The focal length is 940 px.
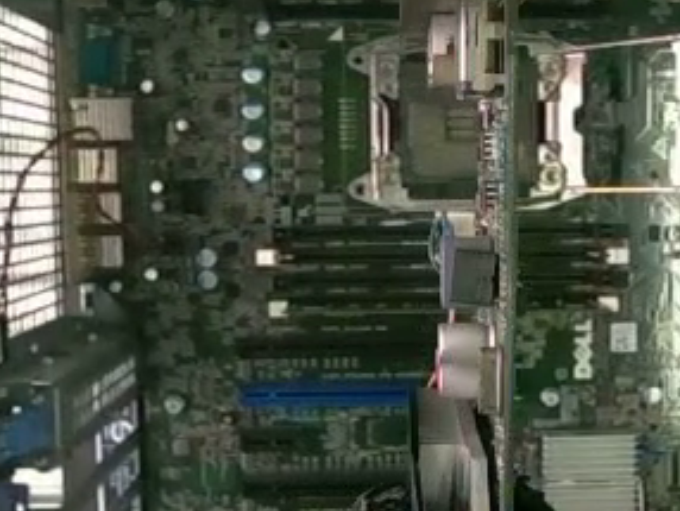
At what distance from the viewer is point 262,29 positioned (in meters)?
0.39

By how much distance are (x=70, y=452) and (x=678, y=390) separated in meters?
0.25

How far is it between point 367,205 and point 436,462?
0.860 ft

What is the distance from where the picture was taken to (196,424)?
1.365 feet

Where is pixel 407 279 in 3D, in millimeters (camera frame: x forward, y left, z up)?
(405, -30, -10)

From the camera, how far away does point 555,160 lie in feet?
1.29

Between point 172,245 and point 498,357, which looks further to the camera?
point 172,245

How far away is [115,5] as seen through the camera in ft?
1.32

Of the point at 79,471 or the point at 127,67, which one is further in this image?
the point at 127,67

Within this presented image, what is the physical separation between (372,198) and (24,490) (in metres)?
0.18

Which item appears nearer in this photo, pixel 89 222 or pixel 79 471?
pixel 79 471

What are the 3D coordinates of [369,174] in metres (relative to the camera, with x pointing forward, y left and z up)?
(0.402, -0.013, 0.035)

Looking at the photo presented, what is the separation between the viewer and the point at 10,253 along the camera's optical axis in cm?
32.1

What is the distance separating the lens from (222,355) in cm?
41.3

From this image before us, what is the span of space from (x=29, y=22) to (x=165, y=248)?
0.11 meters

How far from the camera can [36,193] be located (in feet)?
1.14

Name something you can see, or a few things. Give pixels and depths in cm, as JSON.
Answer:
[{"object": "motherboard", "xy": [298, 139], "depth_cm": 39.8}, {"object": "gpu", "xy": [481, 376], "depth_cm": 15.4}]

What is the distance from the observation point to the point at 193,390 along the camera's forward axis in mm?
415
